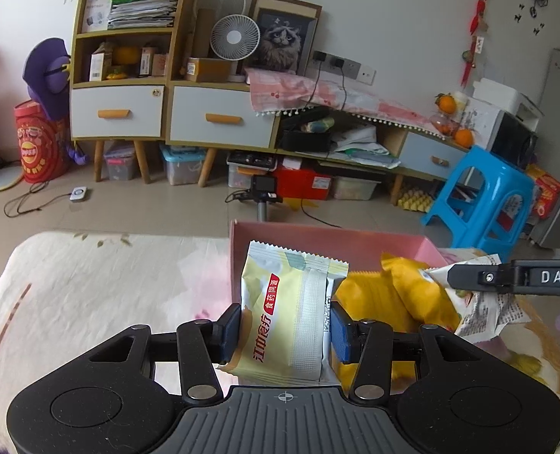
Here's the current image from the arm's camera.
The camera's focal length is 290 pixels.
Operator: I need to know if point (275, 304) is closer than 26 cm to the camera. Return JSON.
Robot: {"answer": true}
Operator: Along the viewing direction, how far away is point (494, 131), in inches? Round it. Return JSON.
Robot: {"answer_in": 41}
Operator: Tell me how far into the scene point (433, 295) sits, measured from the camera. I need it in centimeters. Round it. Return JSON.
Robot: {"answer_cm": 24}
